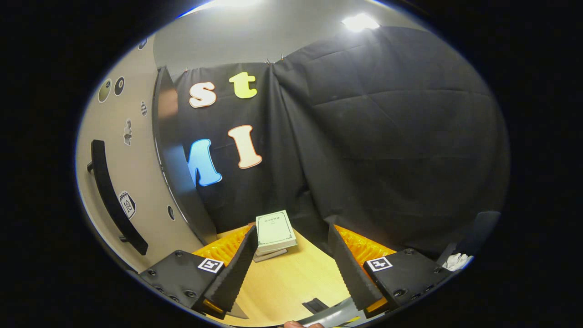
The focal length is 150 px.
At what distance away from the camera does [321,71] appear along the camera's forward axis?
0.668 m

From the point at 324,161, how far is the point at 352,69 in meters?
0.626

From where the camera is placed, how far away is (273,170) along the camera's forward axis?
1.002 meters

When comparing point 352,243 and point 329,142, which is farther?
point 329,142

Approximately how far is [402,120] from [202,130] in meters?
1.096

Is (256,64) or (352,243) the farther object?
(256,64)

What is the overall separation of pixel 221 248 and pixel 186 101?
104.9cm

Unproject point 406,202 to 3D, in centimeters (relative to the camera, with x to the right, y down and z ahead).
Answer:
(59.1, 20.5, 56.8)

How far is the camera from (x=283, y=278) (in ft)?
1.444

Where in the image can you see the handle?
(114, 196)

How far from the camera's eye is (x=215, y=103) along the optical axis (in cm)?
79.8

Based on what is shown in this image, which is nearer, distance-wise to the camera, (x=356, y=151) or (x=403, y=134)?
(x=403, y=134)

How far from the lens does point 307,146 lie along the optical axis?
2.813 ft

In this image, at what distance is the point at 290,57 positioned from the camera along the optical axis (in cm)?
81.3

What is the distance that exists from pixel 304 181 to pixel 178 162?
768 millimetres

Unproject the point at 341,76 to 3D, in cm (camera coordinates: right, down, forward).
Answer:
(26.4, -55.4, 60.1)

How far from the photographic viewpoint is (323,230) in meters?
0.962

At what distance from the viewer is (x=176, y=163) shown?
0.407m
